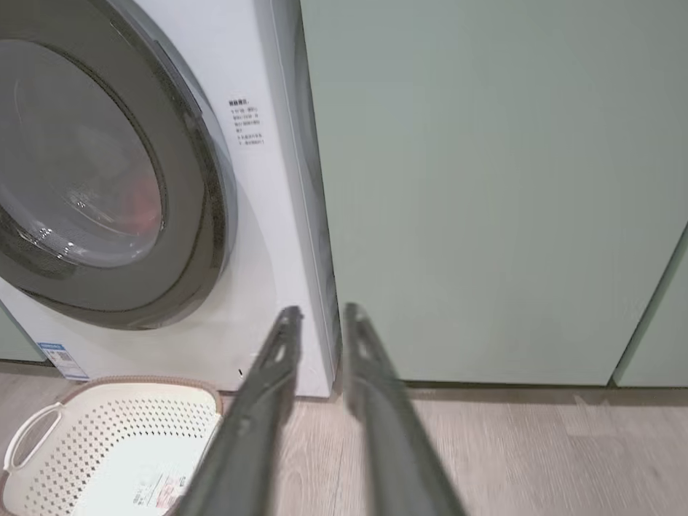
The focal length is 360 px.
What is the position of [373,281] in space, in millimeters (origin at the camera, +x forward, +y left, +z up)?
(489, -39, -32)

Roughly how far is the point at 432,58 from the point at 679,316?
18.49 inches

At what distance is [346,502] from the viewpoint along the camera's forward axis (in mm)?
520

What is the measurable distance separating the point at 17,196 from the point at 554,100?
70.1 cm

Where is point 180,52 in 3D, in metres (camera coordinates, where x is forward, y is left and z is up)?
(0.337, 0.162, 0.203)

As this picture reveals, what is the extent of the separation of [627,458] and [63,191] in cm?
93.6

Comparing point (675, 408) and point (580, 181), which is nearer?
point (580, 181)

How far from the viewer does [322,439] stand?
60.6 centimetres

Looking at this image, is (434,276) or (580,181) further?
(434,276)

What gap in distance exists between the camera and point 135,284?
1.640ft

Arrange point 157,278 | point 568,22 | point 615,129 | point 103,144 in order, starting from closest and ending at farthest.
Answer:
point 568,22, point 615,129, point 103,144, point 157,278

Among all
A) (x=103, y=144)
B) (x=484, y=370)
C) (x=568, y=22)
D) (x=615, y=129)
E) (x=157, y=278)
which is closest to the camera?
(x=568, y=22)

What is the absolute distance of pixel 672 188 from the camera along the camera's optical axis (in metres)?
0.39

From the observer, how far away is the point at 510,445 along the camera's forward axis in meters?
0.58

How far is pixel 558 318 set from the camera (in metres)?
0.50

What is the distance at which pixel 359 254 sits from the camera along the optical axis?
46.6 centimetres

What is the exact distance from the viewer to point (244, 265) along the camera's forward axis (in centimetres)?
48.4

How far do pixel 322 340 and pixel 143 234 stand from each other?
12.52 inches

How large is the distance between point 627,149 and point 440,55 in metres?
0.21

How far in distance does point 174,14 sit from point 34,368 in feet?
3.15

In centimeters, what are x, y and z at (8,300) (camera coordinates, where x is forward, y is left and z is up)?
(59.9, 61.8, -7.9)

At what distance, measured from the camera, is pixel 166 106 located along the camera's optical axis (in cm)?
34.8

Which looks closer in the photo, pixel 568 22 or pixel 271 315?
pixel 568 22
